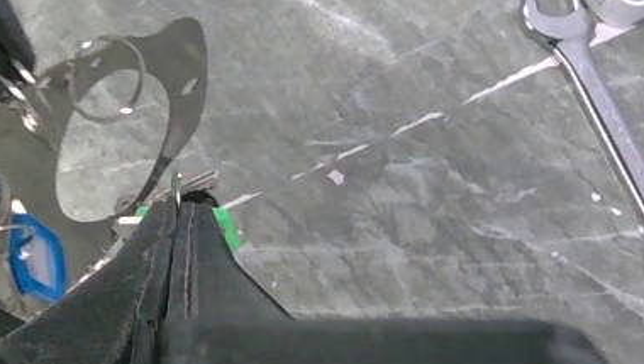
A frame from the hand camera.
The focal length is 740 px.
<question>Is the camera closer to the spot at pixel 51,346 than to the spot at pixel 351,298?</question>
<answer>yes</answer>
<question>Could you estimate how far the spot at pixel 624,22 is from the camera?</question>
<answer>about 15.6 in</answer>
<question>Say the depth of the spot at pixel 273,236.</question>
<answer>about 13.9 in</answer>
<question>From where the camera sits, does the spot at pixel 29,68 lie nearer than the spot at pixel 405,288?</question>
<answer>yes</answer>
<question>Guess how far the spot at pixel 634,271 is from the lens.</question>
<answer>about 14.3 in</answer>
